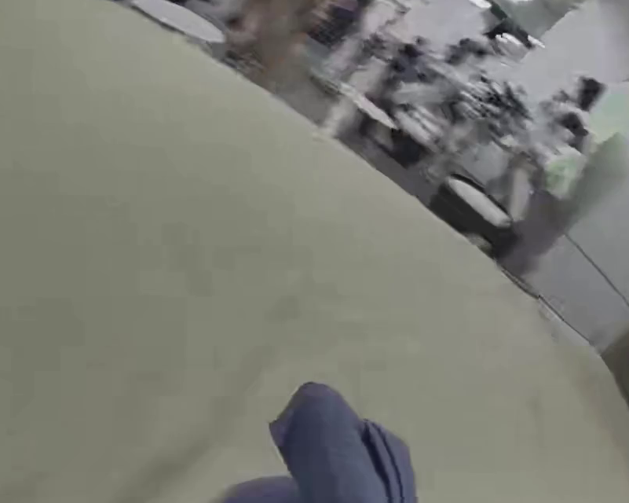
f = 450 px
* **point <135, 15> camera range (inches):** 35
* **point <580, 180> distance to camera (inches):** 129
* **point <42, 54> camera distance (inches):** 20
* **lens-to-point <96, 487> distance (inches):** 8
* **depth of point <199, 270> (inches):** 15
* **point <616, 242> z-depth (inches):** 114
